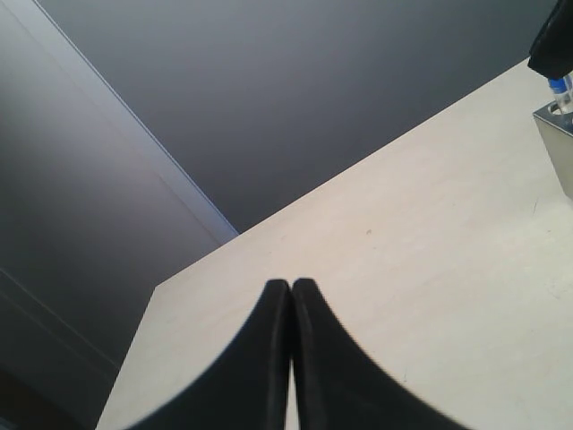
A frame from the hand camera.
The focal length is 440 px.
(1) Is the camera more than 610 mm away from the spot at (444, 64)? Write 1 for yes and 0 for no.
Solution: 1
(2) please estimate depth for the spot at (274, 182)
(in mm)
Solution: Roughly 1037 mm.
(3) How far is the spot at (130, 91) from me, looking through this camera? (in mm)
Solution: It's roughly 928 mm from the lens.
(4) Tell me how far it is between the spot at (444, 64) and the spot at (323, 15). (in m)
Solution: Somewhere around 0.28 m.
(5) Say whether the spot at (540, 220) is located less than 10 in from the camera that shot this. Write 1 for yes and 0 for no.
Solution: 0
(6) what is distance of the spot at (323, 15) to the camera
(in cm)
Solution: That's 87 cm.
